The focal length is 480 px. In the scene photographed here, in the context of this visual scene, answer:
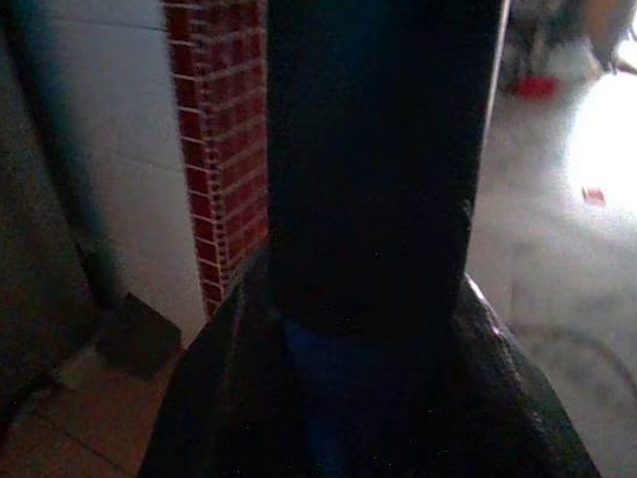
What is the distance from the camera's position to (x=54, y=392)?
994 millimetres

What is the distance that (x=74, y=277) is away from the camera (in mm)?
960

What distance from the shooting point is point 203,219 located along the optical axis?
849mm

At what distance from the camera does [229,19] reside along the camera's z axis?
2.360 feet

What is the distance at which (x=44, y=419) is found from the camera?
0.947 m

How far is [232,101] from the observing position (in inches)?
30.76

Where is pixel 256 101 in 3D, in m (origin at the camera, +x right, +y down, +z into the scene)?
(-0.113, -0.247, 0.848)

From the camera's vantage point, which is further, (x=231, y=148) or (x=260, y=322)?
(x=231, y=148)

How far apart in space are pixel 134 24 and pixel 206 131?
0.196 m

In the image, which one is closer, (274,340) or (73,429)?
(274,340)

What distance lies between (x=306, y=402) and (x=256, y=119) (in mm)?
840

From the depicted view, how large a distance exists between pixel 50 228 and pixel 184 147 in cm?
33.6

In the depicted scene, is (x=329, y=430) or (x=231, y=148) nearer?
(x=329, y=430)

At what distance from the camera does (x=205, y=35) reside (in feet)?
2.242

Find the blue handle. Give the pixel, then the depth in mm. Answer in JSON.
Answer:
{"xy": [332, 405], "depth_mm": 64}

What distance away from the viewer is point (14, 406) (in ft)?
3.069

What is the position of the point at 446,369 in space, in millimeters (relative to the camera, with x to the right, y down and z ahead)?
(17, 17, 64)

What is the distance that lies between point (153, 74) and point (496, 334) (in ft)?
2.598
